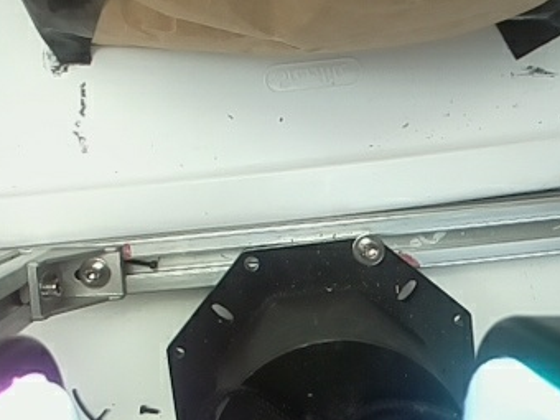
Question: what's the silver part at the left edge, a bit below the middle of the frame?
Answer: It's a metal corner bracket with bolts in it, attached to the frame rail.

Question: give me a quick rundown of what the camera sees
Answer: A black angular plate with slots and a dark round section sits at the bottom center, against a silver metal rail that runs across the view. Behind it is a white plastic surface with dark specks and scuffs, and brown paper-like material with black patches at its sides along the top. Two dark rounded tips with bright glare show at the lower left and right edges.

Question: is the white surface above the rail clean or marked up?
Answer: It's marked up, with dark specks and scuffs on it.

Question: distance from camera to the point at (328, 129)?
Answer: 11.5 inches

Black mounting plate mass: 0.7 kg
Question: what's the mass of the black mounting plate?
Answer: The black mounting plate's mass is 0.7 kg.

